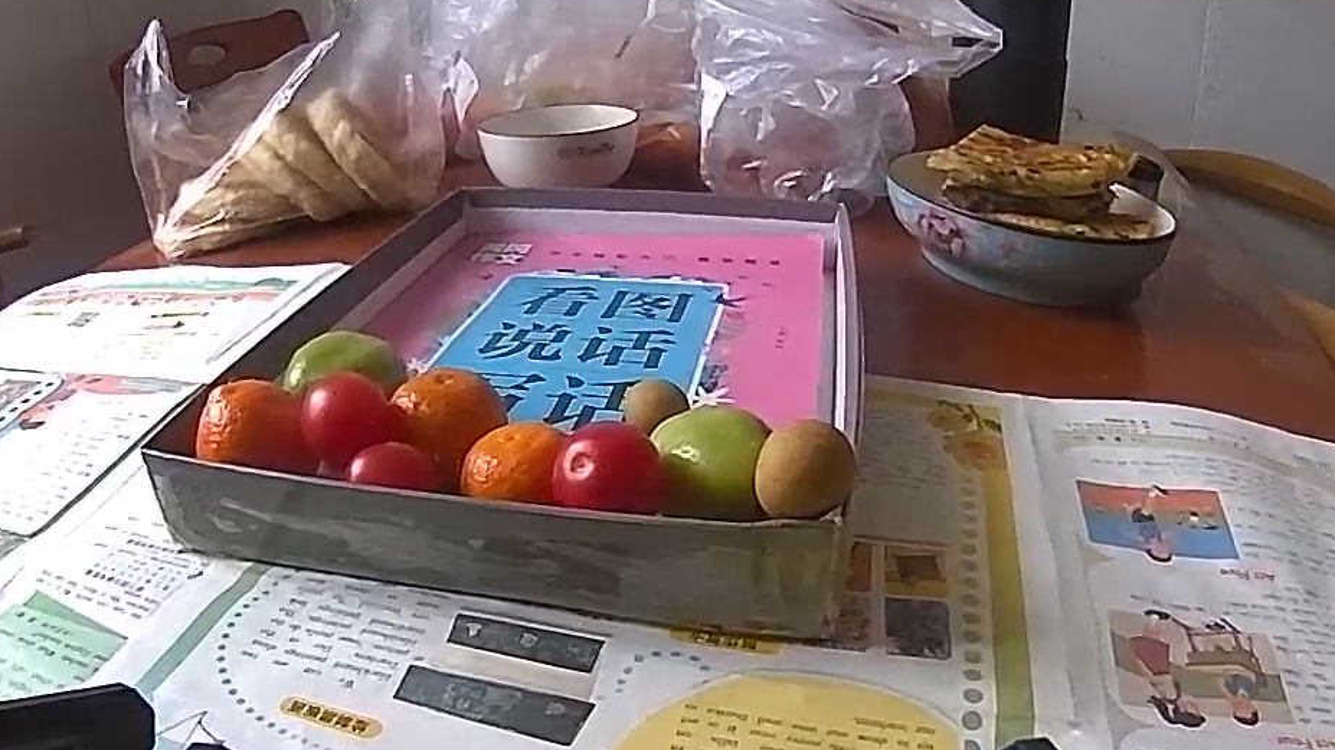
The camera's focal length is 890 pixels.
Before the grasp: does the round brown fruit at column 807, row 464 fit within a 10 millimeters grip aperture?
(A) Yes
(B) No
B
Checking: how far is the white bowl at column 550, row 146 from the shallow grey box at column 766, row 580?
(A) 273 millimeters
(B) 414 millimeters
(C) 628 millimeters
B
Which object lies further away from the lens, the shallow grey box or the white bowl at column 550, row 146?
(A) the shallow grey box
(B) the white bowl
B
